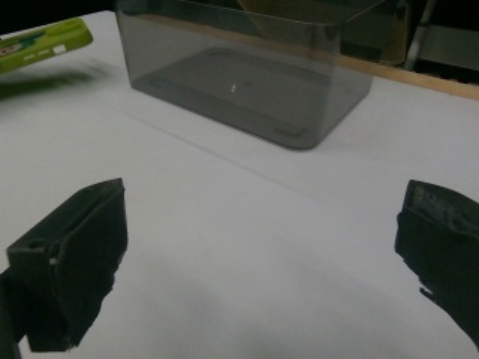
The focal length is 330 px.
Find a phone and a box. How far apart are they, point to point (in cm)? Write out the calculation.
Phone: at (50, 41), depth ≈ 32.1 cm
Box: at (238, 60), depth ≈ 25.1 cm
Gap in the image plane ≈ 19.1 cm
Depth gap = 32.1 − 25.1 = 7.0 cm
Straight-line distance = √(gap in the image plane² + depth gap²) = √(19.1² + 7.0²) = 20.3 cm
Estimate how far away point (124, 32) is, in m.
0.32
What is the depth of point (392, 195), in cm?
22.7
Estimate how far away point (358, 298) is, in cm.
16.9
